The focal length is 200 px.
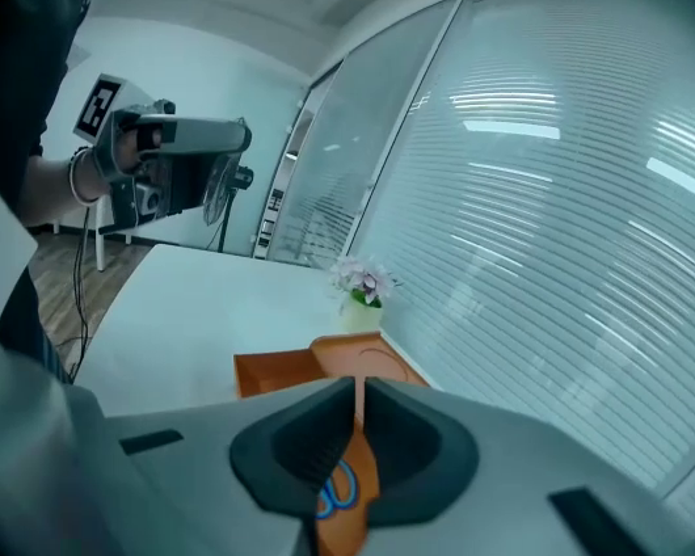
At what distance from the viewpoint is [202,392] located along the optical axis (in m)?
0.215

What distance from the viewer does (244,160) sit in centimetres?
206.7

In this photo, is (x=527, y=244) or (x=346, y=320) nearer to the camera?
(x=527, y=244)

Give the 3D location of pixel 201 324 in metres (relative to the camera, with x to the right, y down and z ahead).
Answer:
(-0.281, 0.087, 0.329)

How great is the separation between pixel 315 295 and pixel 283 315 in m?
0.194

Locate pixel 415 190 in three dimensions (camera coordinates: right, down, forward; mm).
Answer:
(196, -258, 538)

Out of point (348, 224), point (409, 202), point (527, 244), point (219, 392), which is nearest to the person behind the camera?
point (219, 392)

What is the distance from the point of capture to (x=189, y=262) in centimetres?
51.4

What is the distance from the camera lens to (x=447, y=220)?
448mm

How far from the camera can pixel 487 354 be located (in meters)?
0.356

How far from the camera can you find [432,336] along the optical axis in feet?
1.572

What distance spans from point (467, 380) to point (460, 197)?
442 mm

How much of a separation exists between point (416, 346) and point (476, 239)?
0.319 m

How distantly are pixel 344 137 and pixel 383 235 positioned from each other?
693 mm

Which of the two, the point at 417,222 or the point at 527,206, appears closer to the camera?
the point at 527,206

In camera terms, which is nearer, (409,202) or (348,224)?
(409,202)

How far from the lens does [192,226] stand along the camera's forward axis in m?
2.056

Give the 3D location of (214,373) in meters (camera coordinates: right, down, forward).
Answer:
(-0.203, 0.141, 0.253)

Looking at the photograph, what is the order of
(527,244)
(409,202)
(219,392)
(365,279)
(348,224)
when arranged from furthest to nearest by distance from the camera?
(348,224) > (409,202) > (365,279) > (527,244) > (219,392)

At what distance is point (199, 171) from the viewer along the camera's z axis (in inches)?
7.29

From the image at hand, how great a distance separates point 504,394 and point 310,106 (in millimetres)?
2993

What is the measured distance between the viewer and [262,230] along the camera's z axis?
2537 mm

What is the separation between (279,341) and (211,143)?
34.8cm
